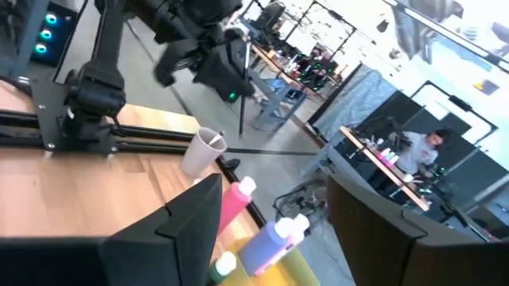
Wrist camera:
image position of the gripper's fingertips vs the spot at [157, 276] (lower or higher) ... Higher.
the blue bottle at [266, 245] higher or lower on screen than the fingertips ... Lower.
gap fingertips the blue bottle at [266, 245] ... 38.0 centimetres.
